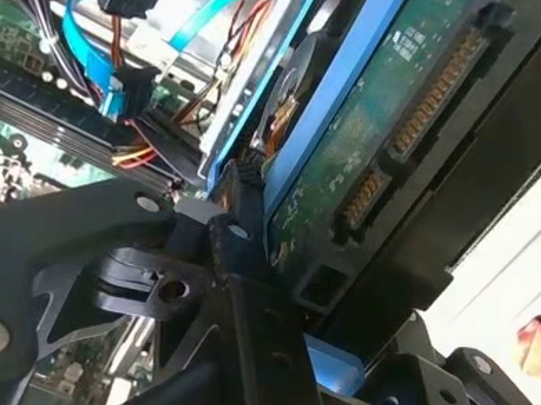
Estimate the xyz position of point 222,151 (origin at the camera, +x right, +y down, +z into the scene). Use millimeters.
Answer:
(-18, -19, 210)

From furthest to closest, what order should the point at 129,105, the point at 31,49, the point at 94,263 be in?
the point at 31,49, the point at 129,105, the point at 94,263

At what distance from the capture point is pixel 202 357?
0.295 ft

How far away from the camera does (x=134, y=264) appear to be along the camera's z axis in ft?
0.326

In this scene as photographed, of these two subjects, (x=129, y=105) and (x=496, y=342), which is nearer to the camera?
(x=129, y=105)

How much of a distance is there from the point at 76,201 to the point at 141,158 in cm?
19.8

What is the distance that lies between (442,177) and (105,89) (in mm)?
106

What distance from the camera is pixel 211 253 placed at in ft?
0.359

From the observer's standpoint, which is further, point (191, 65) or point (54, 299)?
point (191, 65)

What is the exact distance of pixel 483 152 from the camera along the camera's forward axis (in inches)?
3.81

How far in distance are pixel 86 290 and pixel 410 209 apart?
61mm

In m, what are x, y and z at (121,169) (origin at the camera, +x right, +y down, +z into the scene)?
(-0.096, -0.021, 0.354)

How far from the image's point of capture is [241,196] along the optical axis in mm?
139

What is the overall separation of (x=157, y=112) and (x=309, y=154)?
17.0 cm

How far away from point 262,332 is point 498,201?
0.162 ft

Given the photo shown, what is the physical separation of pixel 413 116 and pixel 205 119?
8.26 inches

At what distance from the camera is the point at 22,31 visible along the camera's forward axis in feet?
1.060

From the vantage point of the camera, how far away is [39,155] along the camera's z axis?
14.15 inches

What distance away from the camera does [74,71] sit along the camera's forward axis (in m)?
0.276

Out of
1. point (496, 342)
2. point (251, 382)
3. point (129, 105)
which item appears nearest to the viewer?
point (251, 382)

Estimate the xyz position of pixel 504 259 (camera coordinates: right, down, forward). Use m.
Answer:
(0.177, 0.043, 0.418)

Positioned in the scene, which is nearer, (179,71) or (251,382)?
(251,382)

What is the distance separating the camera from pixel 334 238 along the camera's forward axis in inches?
4.26
